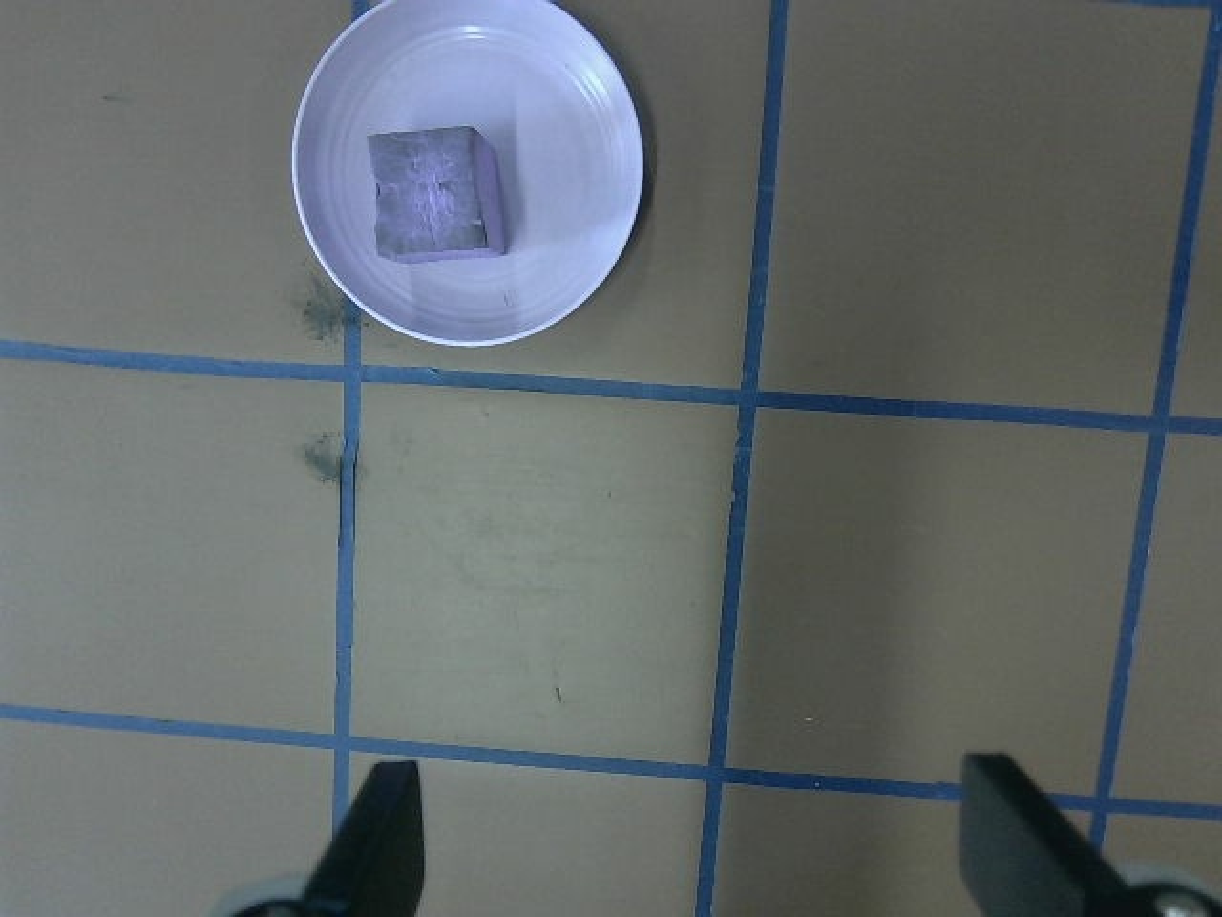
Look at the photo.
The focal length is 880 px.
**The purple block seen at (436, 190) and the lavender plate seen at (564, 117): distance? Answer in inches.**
3.8 in

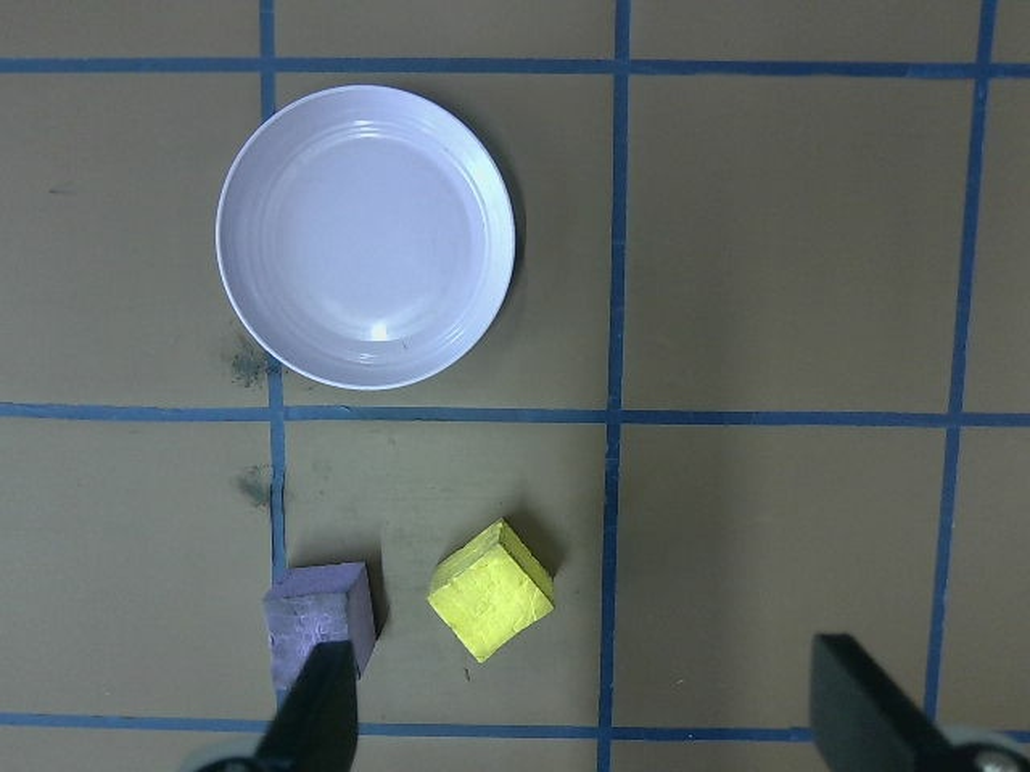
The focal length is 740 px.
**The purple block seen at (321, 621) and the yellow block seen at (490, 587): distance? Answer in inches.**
4.5 in

